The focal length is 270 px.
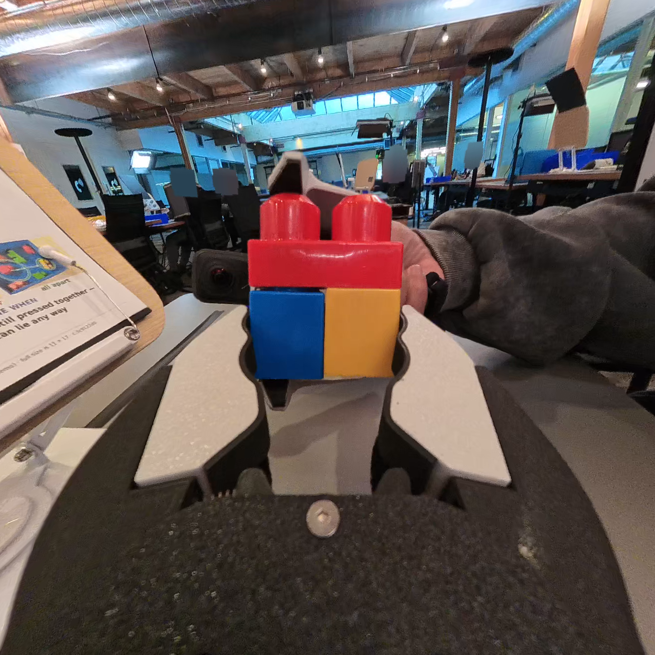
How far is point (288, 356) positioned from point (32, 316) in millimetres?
202

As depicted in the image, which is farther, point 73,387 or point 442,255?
point 442,255

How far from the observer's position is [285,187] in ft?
0.39

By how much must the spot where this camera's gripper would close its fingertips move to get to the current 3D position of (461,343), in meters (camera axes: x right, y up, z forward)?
(0.198, -0.033, 0.261)

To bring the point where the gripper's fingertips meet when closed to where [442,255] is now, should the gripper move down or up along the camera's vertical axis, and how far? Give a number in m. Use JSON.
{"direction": "up", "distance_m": 0.052}

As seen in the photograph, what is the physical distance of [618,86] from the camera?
12.252ft

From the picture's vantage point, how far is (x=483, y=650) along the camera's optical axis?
0.119ft

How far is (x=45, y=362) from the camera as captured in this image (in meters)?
0.18

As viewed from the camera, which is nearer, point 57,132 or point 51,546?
point 51,546

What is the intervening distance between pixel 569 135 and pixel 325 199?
9.057 feet

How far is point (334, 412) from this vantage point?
30.6 cm

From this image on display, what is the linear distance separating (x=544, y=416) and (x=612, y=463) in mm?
57

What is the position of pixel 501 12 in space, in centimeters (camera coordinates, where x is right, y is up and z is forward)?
(193.4, 349.8, 305.1)

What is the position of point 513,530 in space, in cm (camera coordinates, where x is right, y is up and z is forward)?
(3.4, -3.8, 5.1)

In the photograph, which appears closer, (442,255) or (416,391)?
(416,391)

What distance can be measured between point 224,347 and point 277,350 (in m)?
0.03

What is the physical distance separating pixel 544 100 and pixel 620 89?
3.12 m

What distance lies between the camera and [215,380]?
0.08 meters

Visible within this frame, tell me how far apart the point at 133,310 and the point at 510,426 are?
29.1cm

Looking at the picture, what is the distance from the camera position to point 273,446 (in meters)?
0.27

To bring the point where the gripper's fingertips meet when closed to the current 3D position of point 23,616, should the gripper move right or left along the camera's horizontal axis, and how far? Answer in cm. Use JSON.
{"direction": "left", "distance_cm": 4.5}

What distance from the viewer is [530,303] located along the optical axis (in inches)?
10.49

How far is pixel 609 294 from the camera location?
0.863 feet

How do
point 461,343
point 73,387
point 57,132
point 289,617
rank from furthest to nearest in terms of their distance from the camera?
point 57,132
point 461,343
point 73,387
point 289,617

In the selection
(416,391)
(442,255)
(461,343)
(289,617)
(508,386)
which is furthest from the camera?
(461,343)

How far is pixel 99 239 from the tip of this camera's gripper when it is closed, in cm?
26.3

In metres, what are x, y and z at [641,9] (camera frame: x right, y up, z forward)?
(3.637, 3.684, 3.179)
